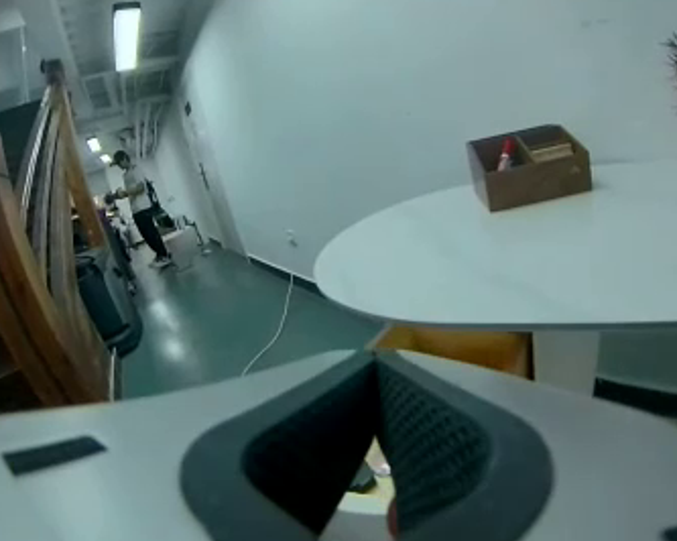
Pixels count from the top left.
less depth (the spot at x=454, y=324 vs the spot at x=368, y=377) = spot at x=368, y=377
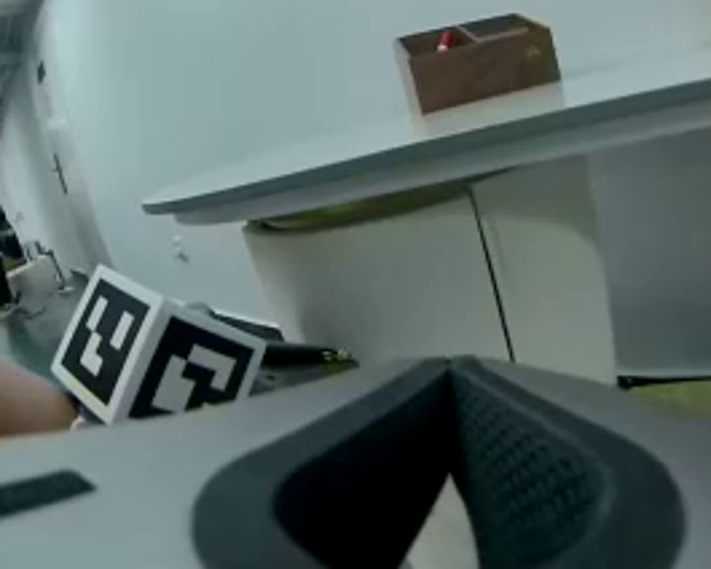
less depth (the spot at x=151, y=65 vs the spot at x=543, y=280) = spot at x=543, y=280
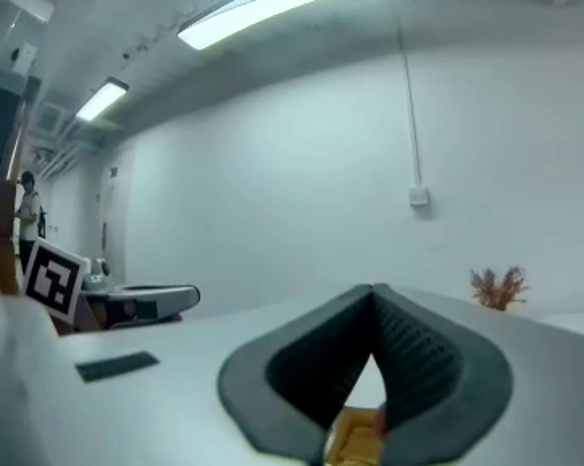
less depth (the spot at x=157, y=108 vs the spot at x=379, y=345) = spot at x=379, y=345
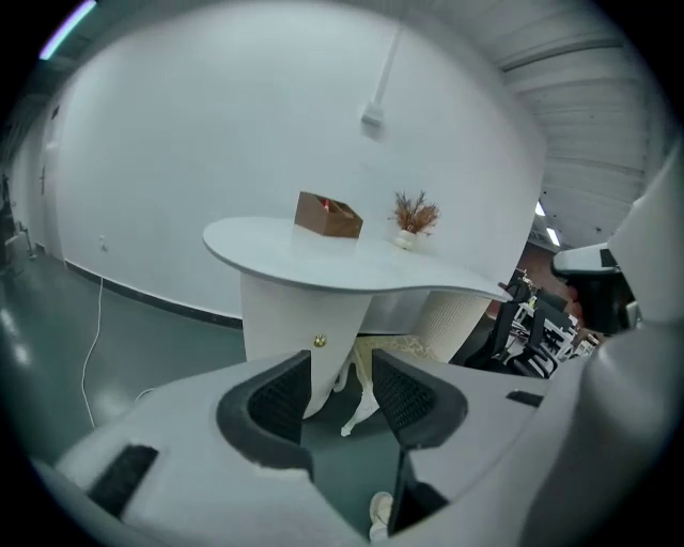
less depth (the spot at x=392, y=254 vs the spot at x=340, y=338) = spot at x=340, y=338
